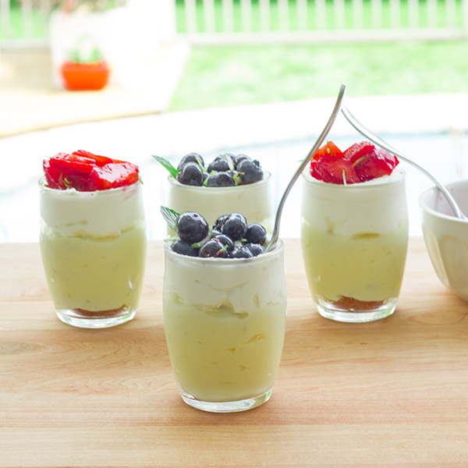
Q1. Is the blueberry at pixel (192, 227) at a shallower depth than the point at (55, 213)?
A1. Yes.

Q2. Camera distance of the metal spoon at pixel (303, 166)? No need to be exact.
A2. Somewhere near 50 cm.

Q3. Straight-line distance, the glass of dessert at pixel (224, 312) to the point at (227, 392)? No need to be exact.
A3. About 5 cm apart.

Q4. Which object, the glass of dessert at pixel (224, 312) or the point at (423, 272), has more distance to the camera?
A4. Probably the point at (423, 272).

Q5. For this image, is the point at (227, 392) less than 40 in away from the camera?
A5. Yes.

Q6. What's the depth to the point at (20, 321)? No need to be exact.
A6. Approximately 63 cm.

